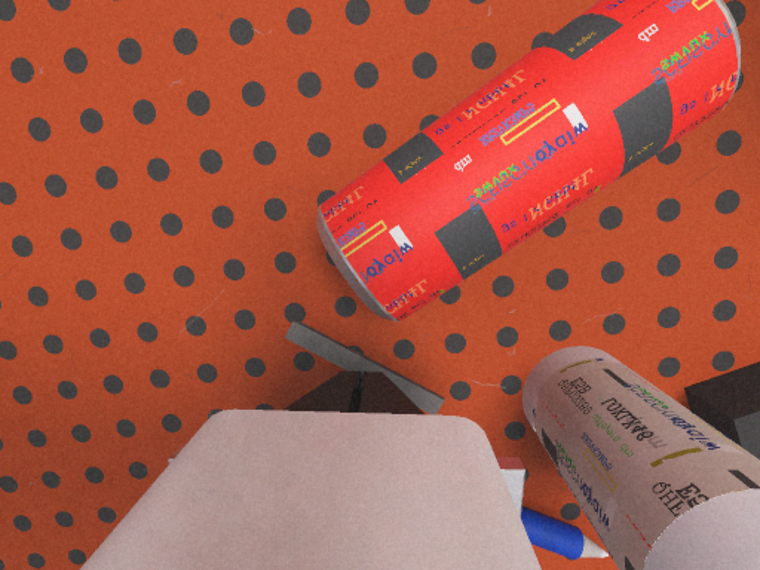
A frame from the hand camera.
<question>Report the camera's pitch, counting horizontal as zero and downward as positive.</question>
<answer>78°</answer>
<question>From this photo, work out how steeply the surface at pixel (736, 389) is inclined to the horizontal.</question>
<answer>90°</answer>
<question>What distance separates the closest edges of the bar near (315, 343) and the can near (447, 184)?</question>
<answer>3 centimeters</answer>
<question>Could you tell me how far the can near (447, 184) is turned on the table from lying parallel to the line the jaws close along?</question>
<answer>36°</answer>
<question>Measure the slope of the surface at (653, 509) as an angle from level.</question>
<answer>90°</answer>
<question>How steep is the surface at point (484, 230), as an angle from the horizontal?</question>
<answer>27°</answer>
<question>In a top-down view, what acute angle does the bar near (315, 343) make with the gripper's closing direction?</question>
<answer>28°</answer>
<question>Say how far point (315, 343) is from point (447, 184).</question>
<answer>10 centimeters</answer>
